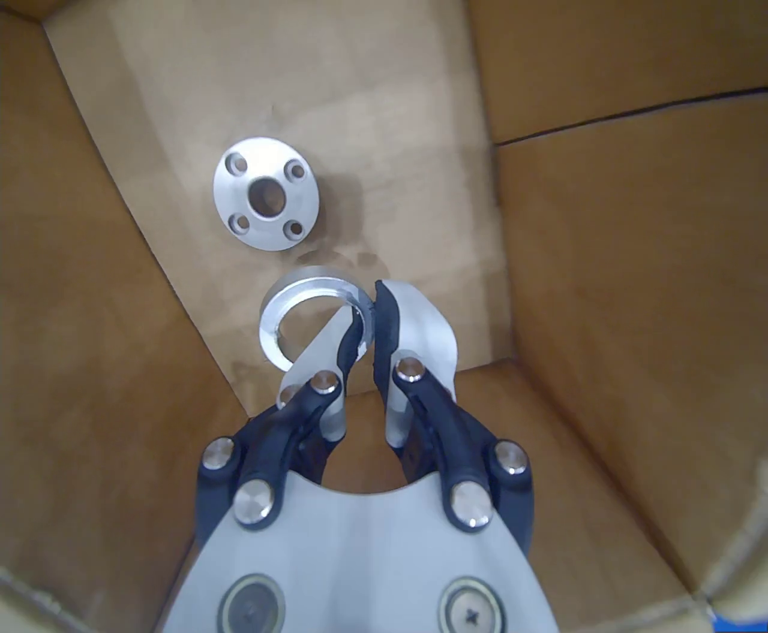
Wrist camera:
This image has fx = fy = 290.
Width-wise, the round metal flange at (265, 185) comes in at 5.4cm.
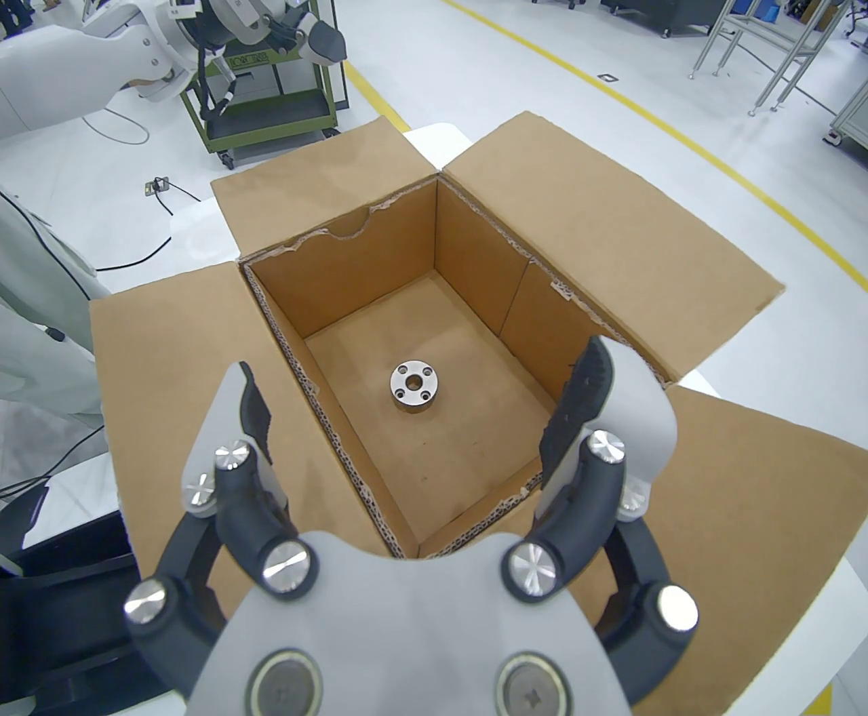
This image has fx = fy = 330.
Width-wise, the polished steel cylindrical bearing at (414, 379) comes in at 5.5cm.
